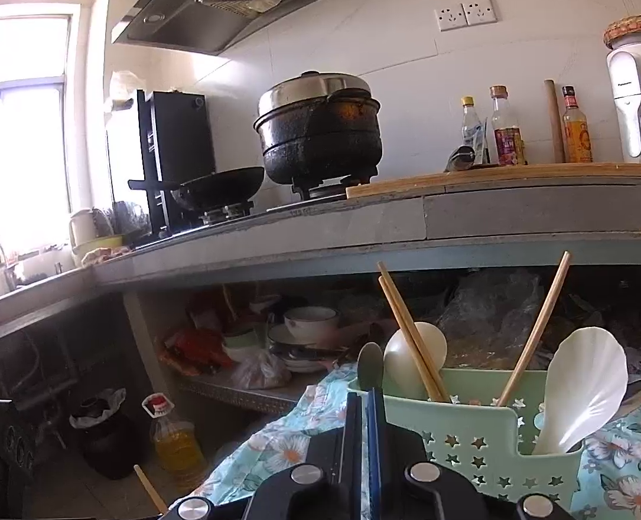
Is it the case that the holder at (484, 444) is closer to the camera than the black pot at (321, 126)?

yes

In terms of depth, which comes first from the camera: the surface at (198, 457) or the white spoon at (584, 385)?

the white spoon at (584, 385)

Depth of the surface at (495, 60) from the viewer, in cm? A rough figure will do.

80cm

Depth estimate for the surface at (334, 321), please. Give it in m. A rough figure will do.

0.93m

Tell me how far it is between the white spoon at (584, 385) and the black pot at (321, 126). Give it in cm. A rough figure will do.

63cm

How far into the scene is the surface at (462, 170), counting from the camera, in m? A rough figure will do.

0.44m

